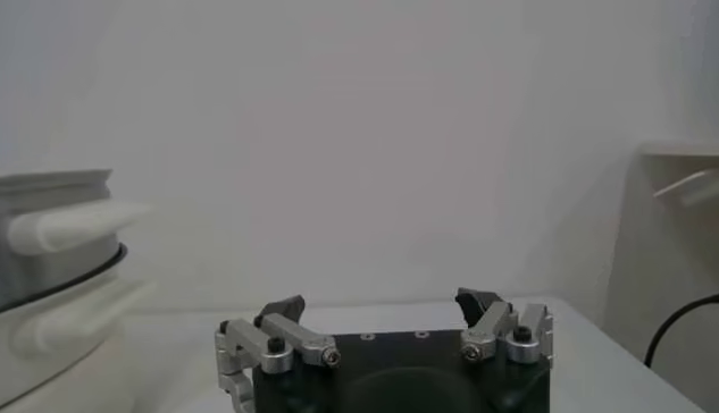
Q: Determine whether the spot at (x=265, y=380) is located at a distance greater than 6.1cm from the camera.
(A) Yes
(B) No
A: A
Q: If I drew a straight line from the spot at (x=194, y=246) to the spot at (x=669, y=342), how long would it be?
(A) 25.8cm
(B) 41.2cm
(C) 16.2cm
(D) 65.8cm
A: D
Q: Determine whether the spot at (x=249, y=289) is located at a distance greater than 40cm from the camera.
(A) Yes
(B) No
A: A
